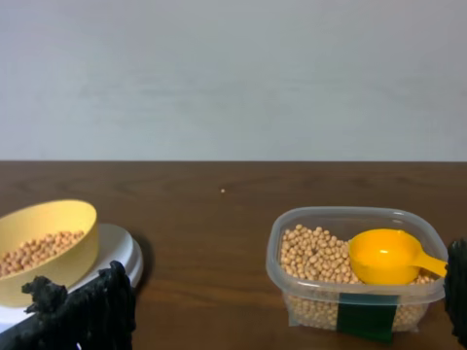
> How far into the scene is the yellow scoop, counting from the camera?
1) 55 cm
2) 30 cm
2
> How far left/right must the TCP travel to sit in line with the yellow scoop?
1) left: 10 cm
2) right: 10 cm
2
> Given the gripper's current pointing direction, how far ahead of the fingertips is the pale yellow bowl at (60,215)?
1) 23 cm
2) 15 cm
1
